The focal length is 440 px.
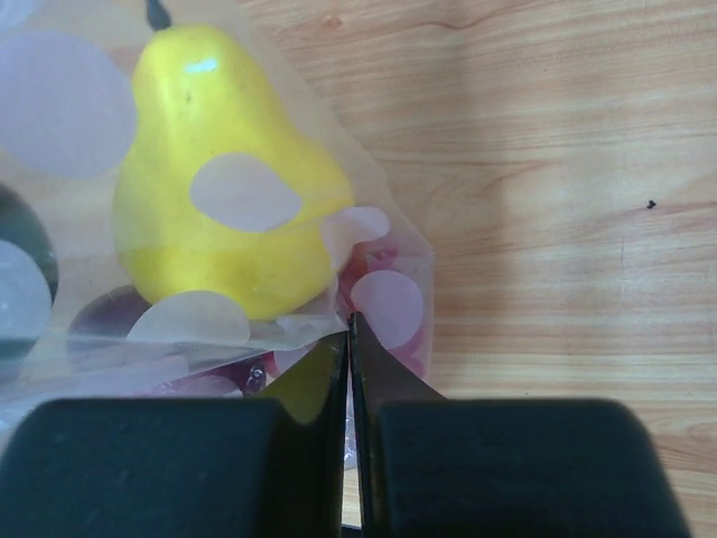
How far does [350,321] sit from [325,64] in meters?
0.135

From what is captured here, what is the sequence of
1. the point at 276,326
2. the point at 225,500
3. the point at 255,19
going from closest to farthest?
the point at 225,500
the point at 276,326
the point at 255,19

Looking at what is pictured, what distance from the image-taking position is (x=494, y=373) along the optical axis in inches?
7.83

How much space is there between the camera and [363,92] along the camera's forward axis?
7.96 inches

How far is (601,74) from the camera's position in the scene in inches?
6.63

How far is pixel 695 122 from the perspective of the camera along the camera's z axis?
0.526 feet

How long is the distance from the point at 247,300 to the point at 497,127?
12.8 cm

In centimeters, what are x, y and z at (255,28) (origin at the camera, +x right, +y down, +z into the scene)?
(-4.9, -12.0, 21.6)

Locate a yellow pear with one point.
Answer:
(219, 185)

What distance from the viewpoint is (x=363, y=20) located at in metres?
0.197

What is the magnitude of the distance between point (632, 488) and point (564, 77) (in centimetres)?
18.3

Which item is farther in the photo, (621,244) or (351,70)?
(351,70)

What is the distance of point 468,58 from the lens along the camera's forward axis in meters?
0.184

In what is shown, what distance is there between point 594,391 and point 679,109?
117 millimetres

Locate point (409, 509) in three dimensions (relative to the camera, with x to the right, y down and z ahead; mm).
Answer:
(4, 16, 29)

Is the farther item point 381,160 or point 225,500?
point 381,160

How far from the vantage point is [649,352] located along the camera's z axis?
0.577 feet

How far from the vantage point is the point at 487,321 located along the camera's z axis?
0.197m
